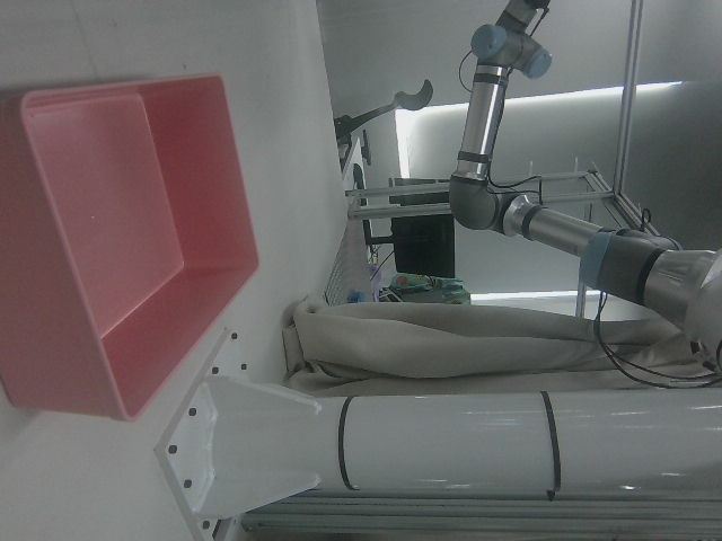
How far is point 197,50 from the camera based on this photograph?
76.4 cm

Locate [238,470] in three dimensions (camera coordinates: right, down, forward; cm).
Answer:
(-16.4, 26.6, 68.4)

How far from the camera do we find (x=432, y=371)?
1035 millimetres

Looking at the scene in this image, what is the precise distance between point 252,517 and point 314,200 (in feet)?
2.713

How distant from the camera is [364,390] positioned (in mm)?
1048

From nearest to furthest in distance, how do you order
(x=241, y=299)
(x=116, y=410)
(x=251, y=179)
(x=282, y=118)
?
(x=116, y=410), (x=241, y=299), (x=251, y=179), (x=282, y=118)

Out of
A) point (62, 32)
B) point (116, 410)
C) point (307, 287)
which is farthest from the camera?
point (307, 287)

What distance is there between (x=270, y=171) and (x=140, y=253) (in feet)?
1.677

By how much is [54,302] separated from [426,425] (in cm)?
45.2

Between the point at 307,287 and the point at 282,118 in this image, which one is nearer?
the point at 282,118

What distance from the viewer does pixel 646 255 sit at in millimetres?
937

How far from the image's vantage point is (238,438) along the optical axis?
0.691 meters

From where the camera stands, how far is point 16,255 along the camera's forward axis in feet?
1.138

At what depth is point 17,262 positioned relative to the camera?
34.9 cm

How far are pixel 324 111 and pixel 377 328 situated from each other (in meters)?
0.832

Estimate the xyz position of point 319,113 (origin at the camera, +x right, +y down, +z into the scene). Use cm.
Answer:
(-13.0, -46.1, 154.5)

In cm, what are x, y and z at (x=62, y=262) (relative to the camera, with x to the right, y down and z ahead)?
(-19.7, -0.4, 34.1)

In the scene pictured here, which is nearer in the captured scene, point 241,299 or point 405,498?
point 405,498

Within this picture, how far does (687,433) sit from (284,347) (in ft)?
2.370

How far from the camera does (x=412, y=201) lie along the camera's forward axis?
7.630 feet

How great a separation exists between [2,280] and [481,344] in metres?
0.860

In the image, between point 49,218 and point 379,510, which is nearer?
point 49,218

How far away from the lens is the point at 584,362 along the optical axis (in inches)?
41.77
